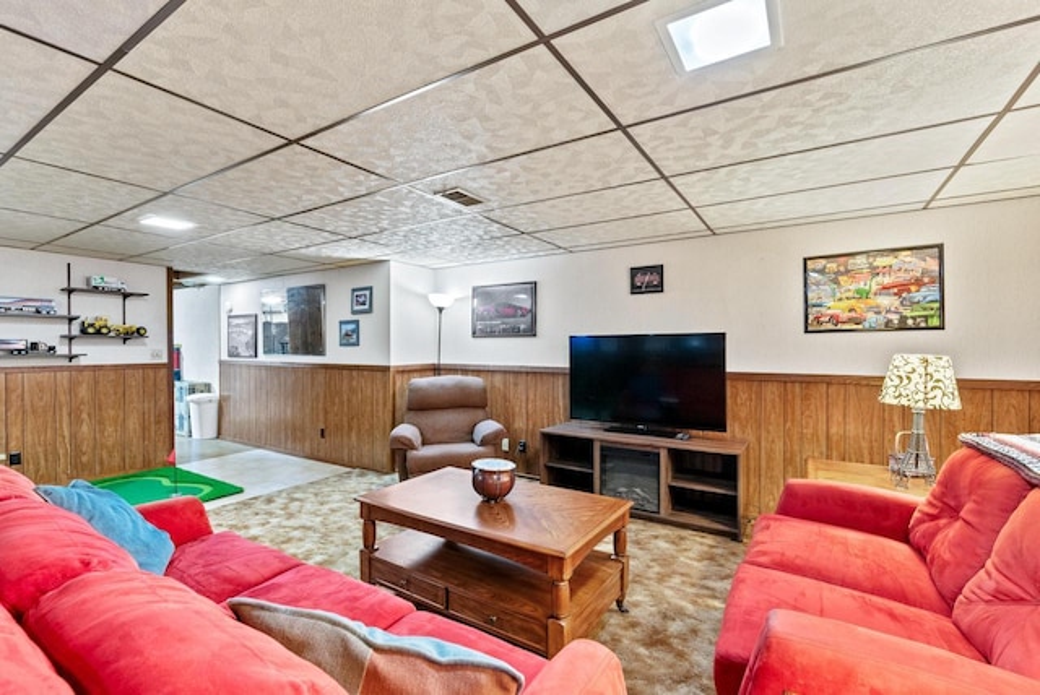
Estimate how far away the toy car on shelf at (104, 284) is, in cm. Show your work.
Opposite edges: (86, 281), (126, 286)
Actual size ≈ 39.3 cm
Apparent size = √((126 - 86)² + (286 - 281)²) = 40 px
Focal length ≈ 480 px
Distance = focal length × actual size / apparent size = 480 × 39.3 / 40 = 471.6 cm
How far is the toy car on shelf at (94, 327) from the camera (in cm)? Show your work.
Opposite edges: (79, 325), (110, 326)
Actual size ≈ 29.8 cm
Apparent size = √((110 - 79)² + (326 - 325)²) = 31 px
Distance = focal length × actual size / apparent size = 480 × 29.8 / 31 = 461.4 cm
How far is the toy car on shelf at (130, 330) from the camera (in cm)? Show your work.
Opposite edges: (108, 331), (148, 331)
Actual size ≈ 39.6 cm
Apparent size = 148 - 108 = 40 px
Distance = focal length × actual size / apparent size = 480 × 39.6 / 40 = 475.2 cm
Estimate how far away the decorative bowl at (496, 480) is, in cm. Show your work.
Opposite edges: (493, 457), (493, 502)
Actual size ≈ 23.0 cm
Apparent size = 502 - 457 = 45 px
Distance = focal length × actual size / apparent size = 480 × 23.0 / 45 = 245.3 cm
